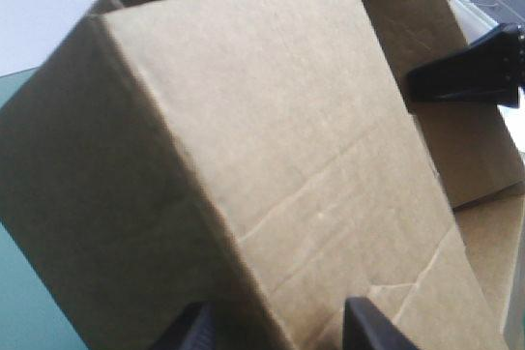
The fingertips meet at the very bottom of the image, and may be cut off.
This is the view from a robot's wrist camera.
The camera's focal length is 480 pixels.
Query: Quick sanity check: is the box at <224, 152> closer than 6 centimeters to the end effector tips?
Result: yes
